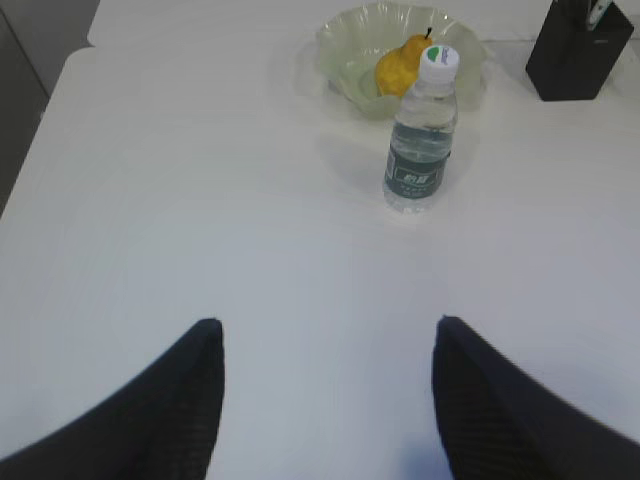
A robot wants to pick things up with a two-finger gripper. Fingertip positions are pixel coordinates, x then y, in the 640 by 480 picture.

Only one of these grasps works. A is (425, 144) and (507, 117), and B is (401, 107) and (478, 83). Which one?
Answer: B

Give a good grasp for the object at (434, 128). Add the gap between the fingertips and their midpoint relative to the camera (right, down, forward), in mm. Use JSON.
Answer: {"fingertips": [[396, 105], [479, 87]], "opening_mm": 77, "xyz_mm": [100, -108, 417]}

